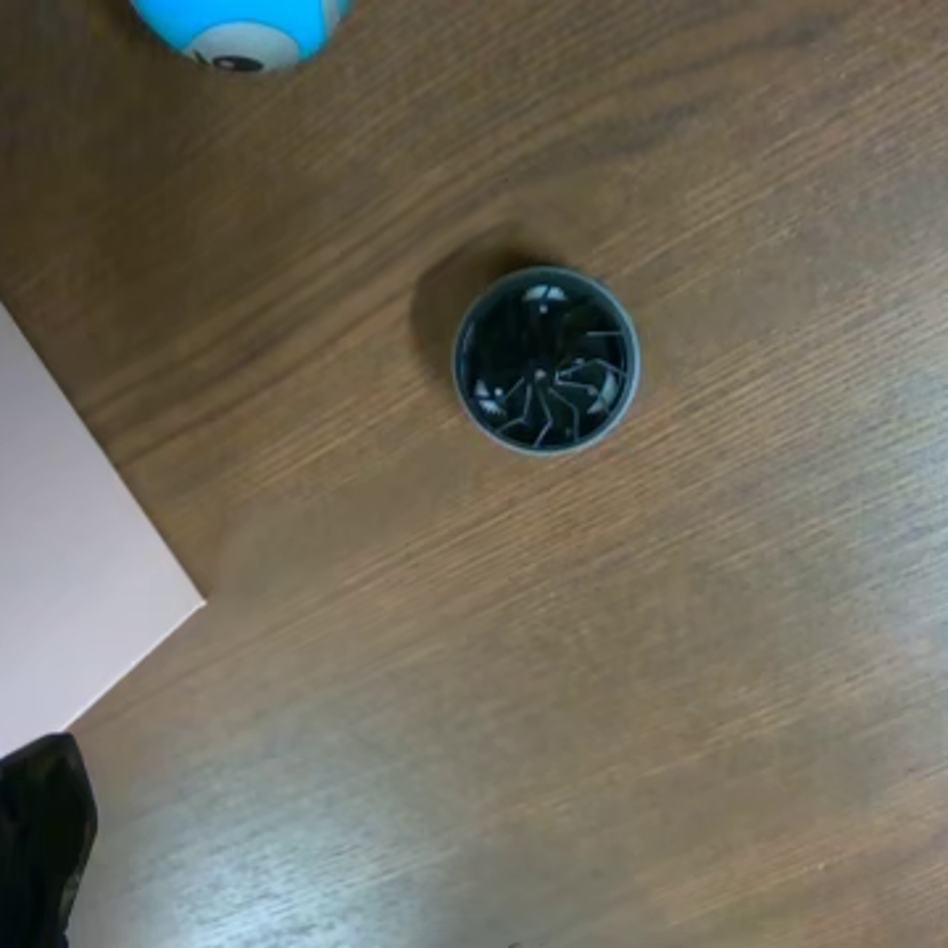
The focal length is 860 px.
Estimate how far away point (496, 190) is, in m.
0.248
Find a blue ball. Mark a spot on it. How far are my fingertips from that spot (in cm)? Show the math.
Where the fingertips would meet: pixel (498, 784), depth: about 9.5 cm
Blue ball: pixel (259, 48), depth: about 20.9 cm
Ahead = object depth - fingertip depth = 20.9 - 9.5 = 11.4 cm
Right of the fingertips: about -5.9 cm
Down from the fingertips: about -13.9 cm
Distance = sqrt(ahead^2 + right^2 + down^2) = sqrt(11.4^2 + (-5.9)^2 + (-13.9)^2) = 18.9 cm
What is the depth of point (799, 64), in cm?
22.9
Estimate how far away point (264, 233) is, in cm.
26.1
